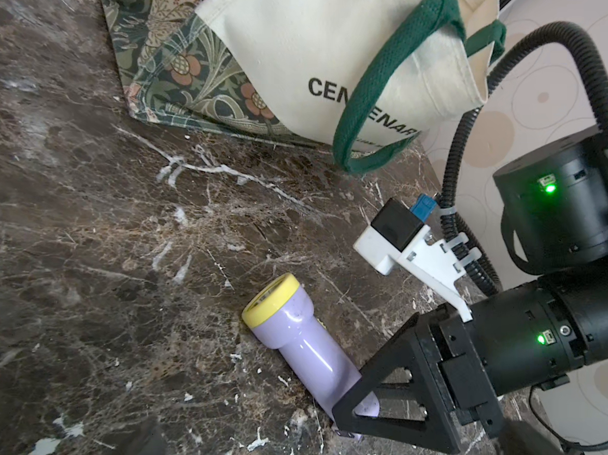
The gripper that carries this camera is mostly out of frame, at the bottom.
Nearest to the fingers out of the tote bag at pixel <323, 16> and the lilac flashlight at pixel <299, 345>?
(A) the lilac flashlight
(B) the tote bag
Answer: (A)
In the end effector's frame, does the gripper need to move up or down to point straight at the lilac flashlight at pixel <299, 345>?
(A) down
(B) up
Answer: (A)
